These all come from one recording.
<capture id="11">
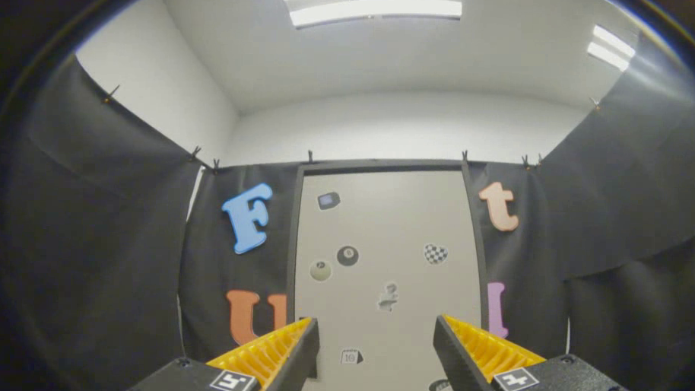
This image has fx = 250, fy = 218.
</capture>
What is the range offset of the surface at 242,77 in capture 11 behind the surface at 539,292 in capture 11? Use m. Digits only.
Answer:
1.17
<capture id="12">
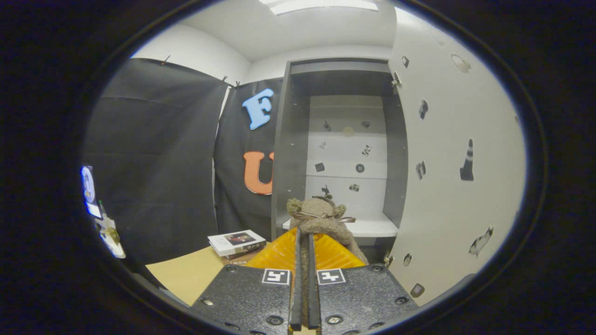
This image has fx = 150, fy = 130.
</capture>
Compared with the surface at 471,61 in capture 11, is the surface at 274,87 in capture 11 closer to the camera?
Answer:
no
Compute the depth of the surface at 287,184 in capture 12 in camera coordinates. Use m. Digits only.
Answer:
0.47
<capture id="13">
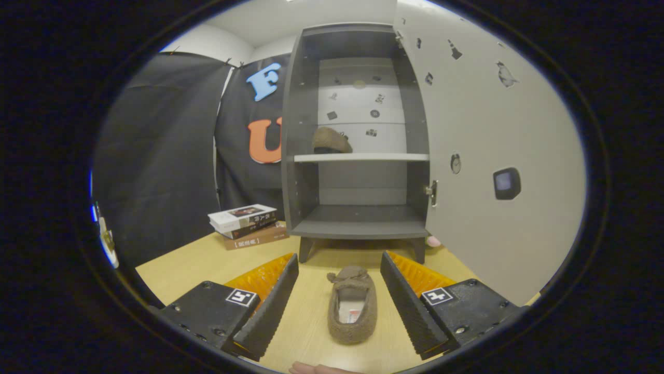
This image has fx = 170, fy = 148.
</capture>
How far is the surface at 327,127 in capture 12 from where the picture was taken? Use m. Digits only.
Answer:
0.66
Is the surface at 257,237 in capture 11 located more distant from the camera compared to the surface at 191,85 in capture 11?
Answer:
no
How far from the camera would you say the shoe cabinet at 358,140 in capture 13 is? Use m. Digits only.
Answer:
0.62
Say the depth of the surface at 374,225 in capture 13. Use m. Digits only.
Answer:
0.42
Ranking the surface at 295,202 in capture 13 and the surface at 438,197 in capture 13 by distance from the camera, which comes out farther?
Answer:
surface at 295,202 in capture 13
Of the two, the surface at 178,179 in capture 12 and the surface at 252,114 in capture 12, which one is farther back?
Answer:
surface at 252,114 in capture 12
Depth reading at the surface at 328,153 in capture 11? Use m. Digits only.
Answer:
1.78
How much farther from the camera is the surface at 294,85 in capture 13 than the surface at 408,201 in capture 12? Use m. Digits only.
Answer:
0.07
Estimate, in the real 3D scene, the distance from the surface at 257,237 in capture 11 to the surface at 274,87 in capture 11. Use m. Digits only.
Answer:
1.77
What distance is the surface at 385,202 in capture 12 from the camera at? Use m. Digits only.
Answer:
0.53
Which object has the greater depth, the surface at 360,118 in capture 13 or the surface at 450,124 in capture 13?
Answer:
surface at 360,118 in capture 13
